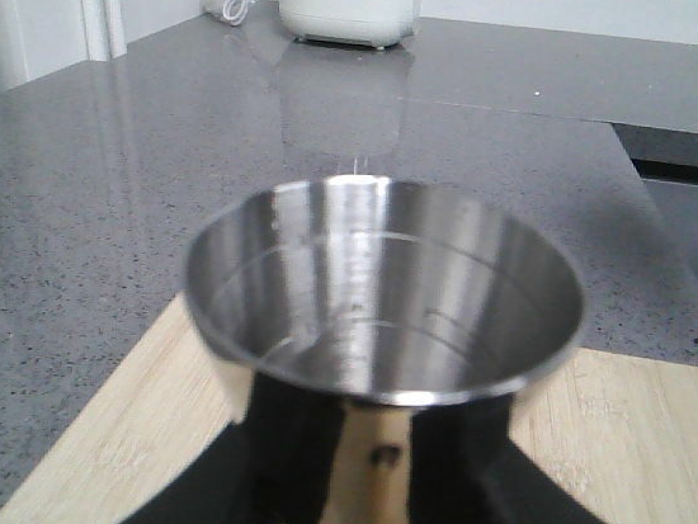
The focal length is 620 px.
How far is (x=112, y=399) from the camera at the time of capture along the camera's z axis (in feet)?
0.85

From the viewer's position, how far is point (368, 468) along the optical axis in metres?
0.07

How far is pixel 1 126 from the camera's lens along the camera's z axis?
0.56m

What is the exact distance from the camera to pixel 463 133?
0.64 m

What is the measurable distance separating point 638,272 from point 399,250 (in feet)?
1.22

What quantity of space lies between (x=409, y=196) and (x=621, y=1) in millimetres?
1301

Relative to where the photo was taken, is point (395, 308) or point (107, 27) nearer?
point (395, 308)

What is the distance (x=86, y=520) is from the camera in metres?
0.21

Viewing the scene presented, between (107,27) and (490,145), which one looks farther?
(107,27)

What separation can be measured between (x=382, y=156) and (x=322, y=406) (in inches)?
20.54

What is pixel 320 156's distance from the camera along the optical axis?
1.822 ft

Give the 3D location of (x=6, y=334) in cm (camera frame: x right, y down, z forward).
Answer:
(-16.8, 3.5, 31.6)

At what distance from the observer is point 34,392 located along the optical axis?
0.28 meters

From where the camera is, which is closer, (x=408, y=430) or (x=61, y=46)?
(x=408, y=430)

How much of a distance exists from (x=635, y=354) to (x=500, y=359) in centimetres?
28.5

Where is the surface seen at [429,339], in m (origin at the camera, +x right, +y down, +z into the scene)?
(0.013, 0.012, 0.098)

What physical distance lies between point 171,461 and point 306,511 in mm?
171

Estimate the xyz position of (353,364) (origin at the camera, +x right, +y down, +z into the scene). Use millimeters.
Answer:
(1, 17, 104)

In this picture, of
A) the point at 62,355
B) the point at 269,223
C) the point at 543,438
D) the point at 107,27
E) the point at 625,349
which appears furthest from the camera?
the point at 107,27

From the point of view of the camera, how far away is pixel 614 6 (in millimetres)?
1189

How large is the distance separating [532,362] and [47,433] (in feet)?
0.80

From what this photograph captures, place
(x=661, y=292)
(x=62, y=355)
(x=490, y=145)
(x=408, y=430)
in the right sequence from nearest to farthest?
(x=408, y=430), (x=62, y=355), (x=661, y=292), (x=490, y=145)

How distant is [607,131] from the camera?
2.232 ft
